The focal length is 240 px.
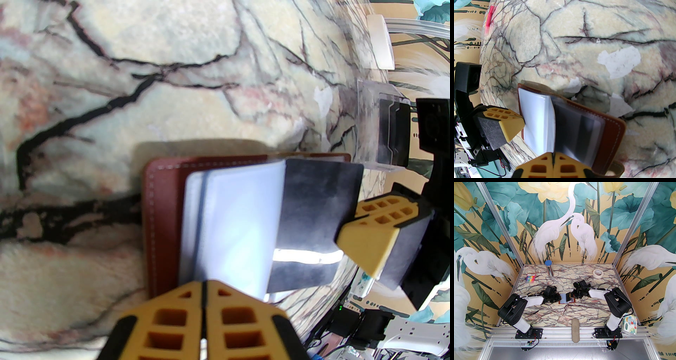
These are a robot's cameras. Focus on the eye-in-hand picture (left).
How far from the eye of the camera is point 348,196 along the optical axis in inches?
4.58

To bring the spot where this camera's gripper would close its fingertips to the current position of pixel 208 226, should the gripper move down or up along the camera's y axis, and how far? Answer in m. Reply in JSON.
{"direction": "up", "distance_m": 0.027}

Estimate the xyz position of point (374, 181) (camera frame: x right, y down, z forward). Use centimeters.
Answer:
(32.1, 1.6, 35.0)

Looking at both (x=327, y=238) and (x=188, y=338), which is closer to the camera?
(x=188, y=338)

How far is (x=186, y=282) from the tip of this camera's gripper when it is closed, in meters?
0.008

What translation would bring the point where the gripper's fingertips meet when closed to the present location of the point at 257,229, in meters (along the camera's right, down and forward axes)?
(0.029, -0.021, 0.008)

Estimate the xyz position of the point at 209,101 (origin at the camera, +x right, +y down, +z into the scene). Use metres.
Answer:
(0.002, -0.027, 0.088)

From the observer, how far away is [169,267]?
82mm

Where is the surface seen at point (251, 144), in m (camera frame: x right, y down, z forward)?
(0.022, -0.013, 0.106)

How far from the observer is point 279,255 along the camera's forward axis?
0.119 metres

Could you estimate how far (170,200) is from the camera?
0.078 m

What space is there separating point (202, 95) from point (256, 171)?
0.119 ft

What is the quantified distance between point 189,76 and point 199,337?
85mm

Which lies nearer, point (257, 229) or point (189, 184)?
point (189, 184)

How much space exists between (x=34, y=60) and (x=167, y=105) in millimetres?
48

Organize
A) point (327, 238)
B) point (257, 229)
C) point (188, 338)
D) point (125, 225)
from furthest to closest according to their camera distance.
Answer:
point (327, 238), point (257, 229), point (125, 225), point (188, 338)

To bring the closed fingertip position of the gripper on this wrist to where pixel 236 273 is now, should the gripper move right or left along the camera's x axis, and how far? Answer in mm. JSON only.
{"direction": "right", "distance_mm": 20}

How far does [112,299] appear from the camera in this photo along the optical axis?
7.5 centimetres

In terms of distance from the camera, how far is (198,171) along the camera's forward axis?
81 mm

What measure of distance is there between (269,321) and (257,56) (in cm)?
10.9

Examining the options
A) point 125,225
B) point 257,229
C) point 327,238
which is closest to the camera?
point 125,225

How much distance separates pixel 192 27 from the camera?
3.01 inches

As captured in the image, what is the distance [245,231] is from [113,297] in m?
0.060

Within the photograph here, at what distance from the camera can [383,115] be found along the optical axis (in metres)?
0.210

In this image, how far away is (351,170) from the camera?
0.113m

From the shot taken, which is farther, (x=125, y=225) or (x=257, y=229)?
(x=257, y=229)

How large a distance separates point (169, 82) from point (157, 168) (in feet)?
0.099
